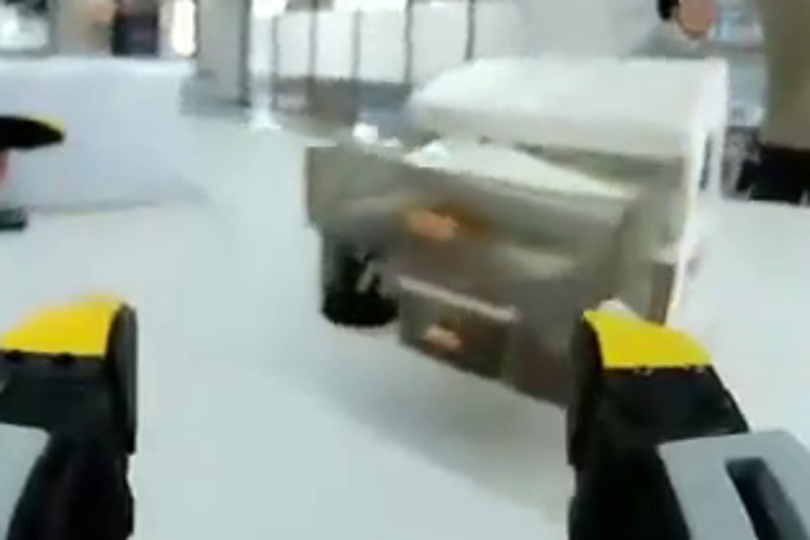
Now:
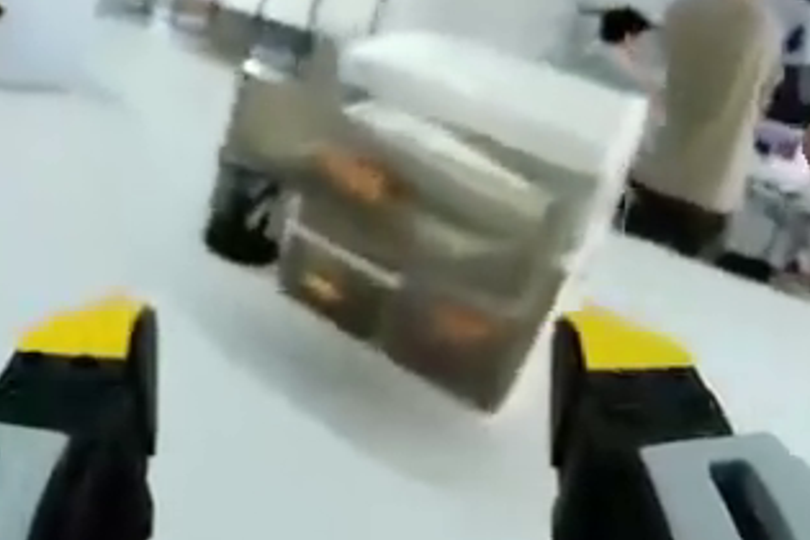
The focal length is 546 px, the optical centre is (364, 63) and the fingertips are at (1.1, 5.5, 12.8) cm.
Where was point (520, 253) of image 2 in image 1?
[605, 257]
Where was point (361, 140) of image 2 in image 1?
[433, 184]
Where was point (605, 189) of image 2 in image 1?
[693, 166]
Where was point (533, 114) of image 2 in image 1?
[602, 112]
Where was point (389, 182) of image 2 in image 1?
[460, 219]
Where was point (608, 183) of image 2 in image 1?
[695, 160]
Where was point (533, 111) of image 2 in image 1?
[602, 109]
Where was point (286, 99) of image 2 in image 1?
[355, 161]
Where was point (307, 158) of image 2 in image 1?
[388, 214]
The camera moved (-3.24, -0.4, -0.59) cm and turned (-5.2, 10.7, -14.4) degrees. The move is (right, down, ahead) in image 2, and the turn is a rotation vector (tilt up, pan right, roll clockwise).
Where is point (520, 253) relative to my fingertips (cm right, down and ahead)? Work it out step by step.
Match in image 1: (605, 257)
Lens distortion: too large to triangulate
Depth by eye ≈ 24.2 cm
Right of the camera ≈ 7.4 cm
Down from the camera ≈ 9.1 cm
From the fingertips = (right, down, depth) − fingertips = (7.4, 9.1, 24.2) − (1.1, 5.5, 12.8) = (6.3, 3.6, 11.4) cm
Would the fingertips close on that exact spot? no
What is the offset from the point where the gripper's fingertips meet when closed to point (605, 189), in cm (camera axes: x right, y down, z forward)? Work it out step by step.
Match in image 1: (693, 166)
Lens distortion: too large to triangulate
Depth by eye ≈ 32.9 cm
Right of the camera ≈ 15.9 cm
Down from the camera ≈ 8.3 cm
From the fingertips = (right, down, depth) − fingertips = (15.9, 8.3, 32.9) − (1.1, 5.5, 12.8) = (14.8, 2.8, 20.1) cm
Would the fingertips close on that exact spot? no
